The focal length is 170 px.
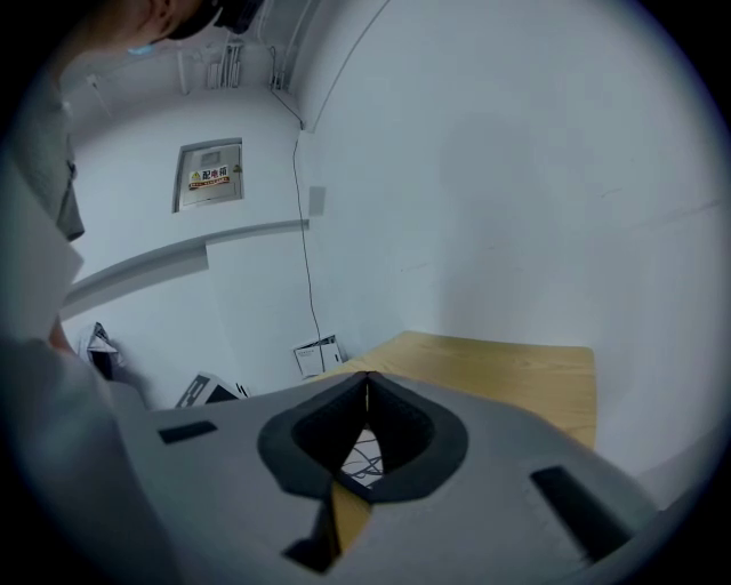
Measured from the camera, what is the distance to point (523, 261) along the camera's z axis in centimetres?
29.8

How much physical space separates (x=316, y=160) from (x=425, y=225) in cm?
95.3

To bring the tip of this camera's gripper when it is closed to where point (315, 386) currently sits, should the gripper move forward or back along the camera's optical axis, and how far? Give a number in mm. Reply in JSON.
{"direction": "back", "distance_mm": 20}

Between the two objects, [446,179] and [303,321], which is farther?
[303,321]

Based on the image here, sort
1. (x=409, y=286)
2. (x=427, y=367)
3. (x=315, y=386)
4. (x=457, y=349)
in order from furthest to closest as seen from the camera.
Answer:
1. (x=409, y=286)
2. (x=457, y=349)
3. (x=427, y=367)
4. (x=315, y=386)

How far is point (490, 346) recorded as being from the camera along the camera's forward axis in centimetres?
38.1

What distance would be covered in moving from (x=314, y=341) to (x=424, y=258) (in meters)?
0.847

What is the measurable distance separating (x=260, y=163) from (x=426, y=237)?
1.199 meters

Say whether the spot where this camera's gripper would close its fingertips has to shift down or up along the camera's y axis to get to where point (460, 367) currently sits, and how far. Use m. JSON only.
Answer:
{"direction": "down", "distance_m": 0.128}

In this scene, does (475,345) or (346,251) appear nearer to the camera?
(475,345)

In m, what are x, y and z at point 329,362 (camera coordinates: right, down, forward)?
(-0.225, 0.443, 0.970)

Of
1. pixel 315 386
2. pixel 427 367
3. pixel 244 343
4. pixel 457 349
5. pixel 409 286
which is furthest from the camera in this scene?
pixel 244 343

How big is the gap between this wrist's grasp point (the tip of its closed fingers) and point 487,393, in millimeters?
295

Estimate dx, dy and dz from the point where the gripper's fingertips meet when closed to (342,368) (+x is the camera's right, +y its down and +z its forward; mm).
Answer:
(-71, 196, 399)

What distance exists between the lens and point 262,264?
93.5 centimetres

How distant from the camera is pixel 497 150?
26.5cm

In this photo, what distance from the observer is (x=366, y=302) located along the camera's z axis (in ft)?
2.934

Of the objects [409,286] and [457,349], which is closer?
[457,349]

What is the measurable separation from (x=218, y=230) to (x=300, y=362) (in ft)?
3.067

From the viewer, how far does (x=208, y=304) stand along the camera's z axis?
802 millimetres

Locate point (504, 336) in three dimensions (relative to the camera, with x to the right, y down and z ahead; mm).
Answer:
(354, 124, 369)

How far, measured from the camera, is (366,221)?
2.394 ft

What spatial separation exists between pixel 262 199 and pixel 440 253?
1.069 m

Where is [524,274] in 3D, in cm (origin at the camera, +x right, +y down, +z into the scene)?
(34.9, -3.1, 30.3)

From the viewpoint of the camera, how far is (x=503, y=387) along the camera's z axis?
0.239 meters

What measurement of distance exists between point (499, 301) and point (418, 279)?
26.6 centimetres

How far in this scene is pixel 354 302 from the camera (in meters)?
1.001
